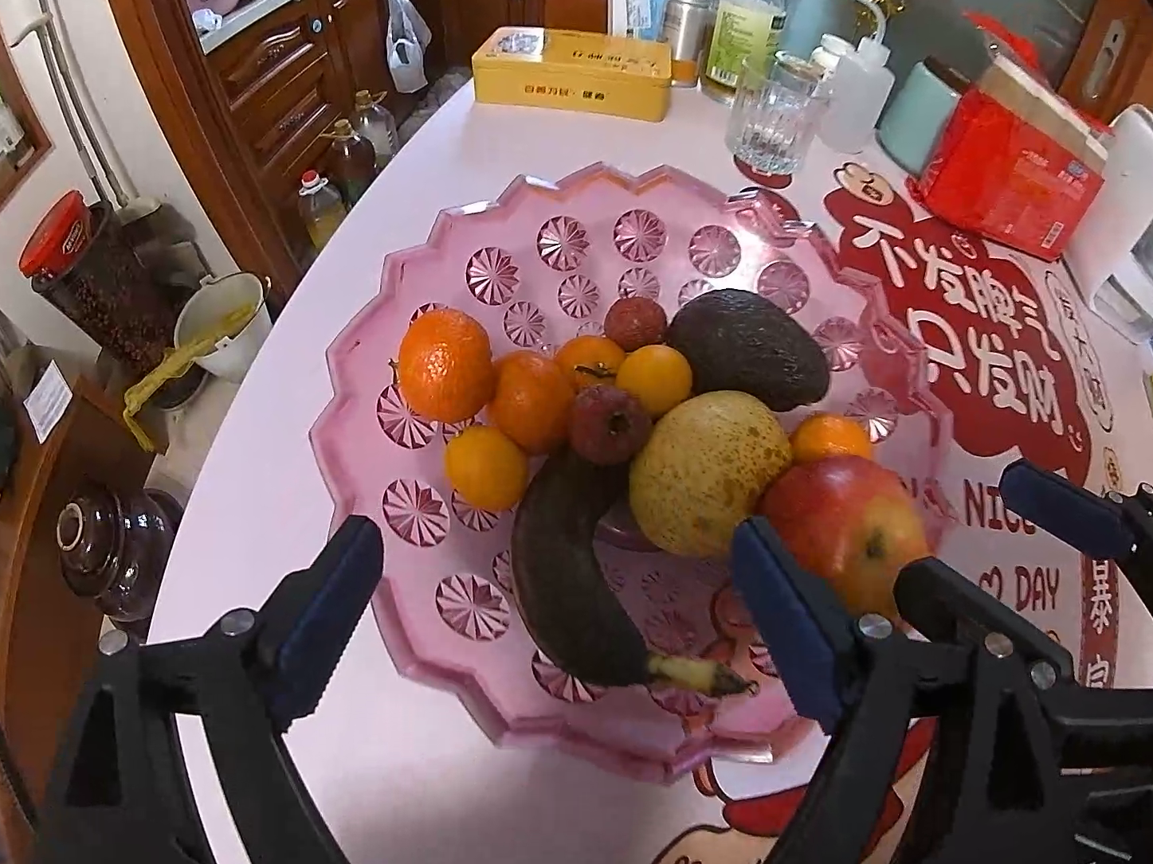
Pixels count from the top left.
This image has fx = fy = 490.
Q: Any idea how wide the yellow fruit at <484, 464> is? Use a full sentence.
A: The real width of the yellow fruit at <484, 464> is roughly 3.5 cm.
Q: what depth is the yellow fruit at <484, 464> at
Use a full sentence.
A: From the viewpoint of this photo, the yellow fruit at <484, 464> is 18.6 cm away.
Q: What is the true 3D distance from the yellow box at <591, 72> to the pink tray at <538, 263>? Use a full sentence.
A: The segment joining the yellow box at <591, 72> and the pink tray at <538, 263> has a length of 24.6 cm.
Q: Between the pink tray and the yellow box at <591, 72>, which is further from where the shot was taken? Use a full sentence.
A: Of the yellow box at <591, 72> and the pink tray, the one farther from the camera is the yellow box.
